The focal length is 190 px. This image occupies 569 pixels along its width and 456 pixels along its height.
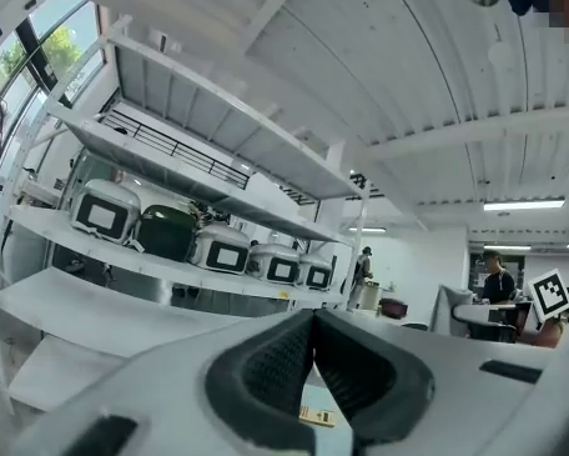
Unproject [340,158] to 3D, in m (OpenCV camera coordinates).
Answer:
(0.621, -0.797, 1.974)

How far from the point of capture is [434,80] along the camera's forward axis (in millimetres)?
1049

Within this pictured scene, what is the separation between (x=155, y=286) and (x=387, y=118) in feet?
12.906

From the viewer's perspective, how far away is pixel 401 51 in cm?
96.2

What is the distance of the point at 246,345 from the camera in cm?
7.2

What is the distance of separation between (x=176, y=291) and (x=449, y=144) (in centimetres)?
403.6

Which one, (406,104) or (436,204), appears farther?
(436,204)

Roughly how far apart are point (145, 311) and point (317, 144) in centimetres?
340.9

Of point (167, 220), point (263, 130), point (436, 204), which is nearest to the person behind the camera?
point (167, 220)

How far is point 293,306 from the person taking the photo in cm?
177.6

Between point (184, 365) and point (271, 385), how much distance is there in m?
0.039

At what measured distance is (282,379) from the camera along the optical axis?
79 millimetres

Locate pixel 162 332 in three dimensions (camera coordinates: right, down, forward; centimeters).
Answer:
(-64.4, 54.8, 85.0)

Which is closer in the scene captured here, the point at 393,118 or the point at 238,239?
the point at 238,239

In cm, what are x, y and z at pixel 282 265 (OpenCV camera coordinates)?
(-1.5, 24.6, 122.9)

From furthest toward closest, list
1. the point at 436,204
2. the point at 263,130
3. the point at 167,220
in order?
the point at 436,204
the point at 263,130
the point at 167,220

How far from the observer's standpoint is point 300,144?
41.69 inches

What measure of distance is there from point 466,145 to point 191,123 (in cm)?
287.5

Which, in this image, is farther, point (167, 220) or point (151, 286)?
point (151, 286)

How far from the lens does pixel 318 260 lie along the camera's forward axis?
137.5 cm

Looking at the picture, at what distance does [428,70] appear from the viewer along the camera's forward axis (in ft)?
3.256

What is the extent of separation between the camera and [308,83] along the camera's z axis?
164.8 centimetres

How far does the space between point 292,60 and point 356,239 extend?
1779mm
